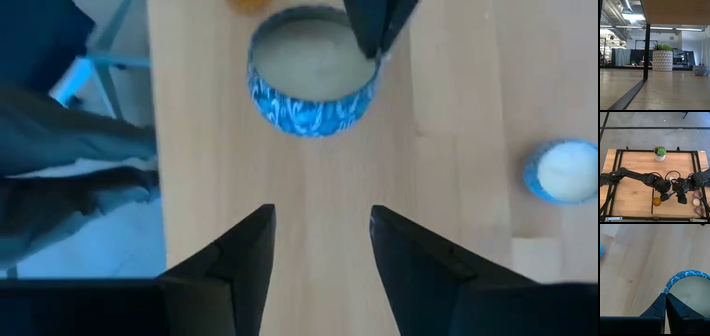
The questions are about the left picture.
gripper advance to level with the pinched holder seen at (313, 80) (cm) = 4.9
